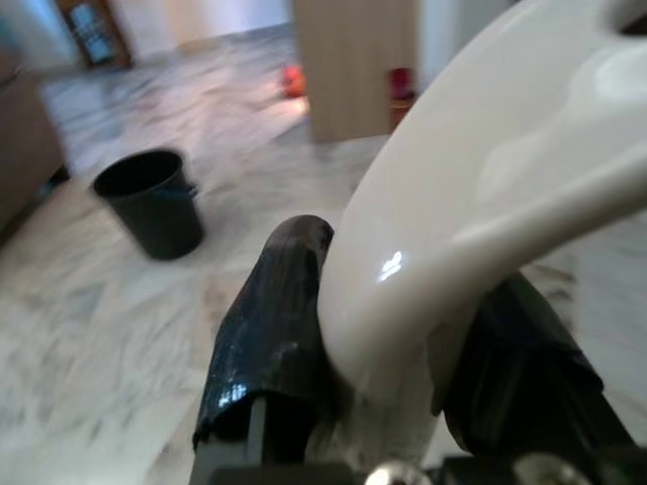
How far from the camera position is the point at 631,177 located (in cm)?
5.7

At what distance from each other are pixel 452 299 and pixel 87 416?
109.4 centimetres

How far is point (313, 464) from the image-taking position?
66 millimetres

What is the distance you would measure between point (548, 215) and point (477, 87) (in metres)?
0.028

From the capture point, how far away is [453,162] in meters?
0.074

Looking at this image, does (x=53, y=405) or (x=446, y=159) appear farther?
(x=53, y=405)

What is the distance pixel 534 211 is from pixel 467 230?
11 millimetres

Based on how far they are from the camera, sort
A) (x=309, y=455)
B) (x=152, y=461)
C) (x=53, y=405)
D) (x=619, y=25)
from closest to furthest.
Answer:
(x=619, y=25), (x=309, y=455), (x=152, y=461), (x=53, y=405)

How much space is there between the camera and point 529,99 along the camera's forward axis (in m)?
0.065

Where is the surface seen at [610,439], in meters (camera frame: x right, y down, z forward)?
(0.057, 0.040, 0.081)

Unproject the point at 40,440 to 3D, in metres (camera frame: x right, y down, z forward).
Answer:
(-0.624, 0.450, 0.909)

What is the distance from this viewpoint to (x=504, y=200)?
2.57 inches

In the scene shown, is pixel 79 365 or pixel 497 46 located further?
pixel 79 365

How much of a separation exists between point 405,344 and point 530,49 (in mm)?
57

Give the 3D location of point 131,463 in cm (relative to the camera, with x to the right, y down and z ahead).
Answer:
(-39.3, 46.6, 84.1)

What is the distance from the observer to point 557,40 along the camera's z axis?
0.062 m

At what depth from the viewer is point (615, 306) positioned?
2.964ft

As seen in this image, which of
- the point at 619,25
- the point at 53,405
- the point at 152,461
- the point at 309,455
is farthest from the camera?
the point at 53,405

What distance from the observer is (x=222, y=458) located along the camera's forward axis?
85 millimetres

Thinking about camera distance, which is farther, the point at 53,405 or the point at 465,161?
the point at 53,405

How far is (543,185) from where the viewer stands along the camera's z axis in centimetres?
6.1

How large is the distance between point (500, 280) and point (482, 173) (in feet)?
0.064

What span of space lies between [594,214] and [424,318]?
33 mm
